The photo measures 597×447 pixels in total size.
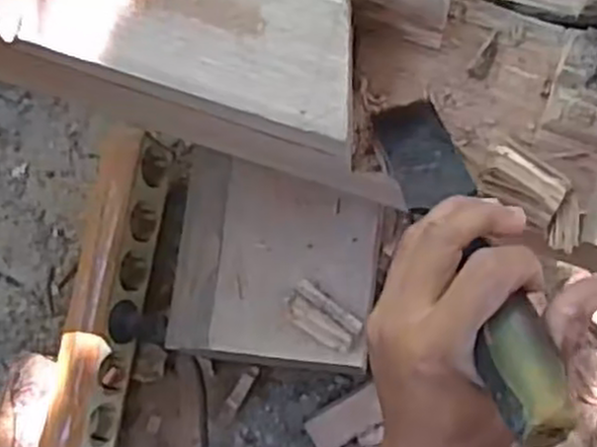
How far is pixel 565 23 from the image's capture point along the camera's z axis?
1.519 ft

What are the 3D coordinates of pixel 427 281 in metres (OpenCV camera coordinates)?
(0.059, 0.026, 0.332)

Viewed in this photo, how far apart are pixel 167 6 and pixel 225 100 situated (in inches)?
2.28

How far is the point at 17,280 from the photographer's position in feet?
2.427

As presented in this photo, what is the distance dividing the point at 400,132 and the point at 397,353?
159 mm

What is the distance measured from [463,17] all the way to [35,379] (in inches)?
19.76

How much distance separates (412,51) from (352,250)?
13.7 cm

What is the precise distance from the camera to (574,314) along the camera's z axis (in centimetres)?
31.4

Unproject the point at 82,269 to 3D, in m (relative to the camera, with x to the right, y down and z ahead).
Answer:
(-0.183, 0.042, 0.685)

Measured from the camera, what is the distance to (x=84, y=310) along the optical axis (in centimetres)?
66.8

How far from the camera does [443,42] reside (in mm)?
466

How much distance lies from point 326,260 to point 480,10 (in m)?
0.190

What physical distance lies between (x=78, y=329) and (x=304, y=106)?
35.1 cm

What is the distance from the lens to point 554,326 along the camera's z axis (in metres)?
0.316

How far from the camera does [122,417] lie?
686 millimetres

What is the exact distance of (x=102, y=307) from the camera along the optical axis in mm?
666

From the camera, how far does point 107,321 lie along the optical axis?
664 mm

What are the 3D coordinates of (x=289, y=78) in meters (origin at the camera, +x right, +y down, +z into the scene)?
(-0.003, -0.075, 0.406)
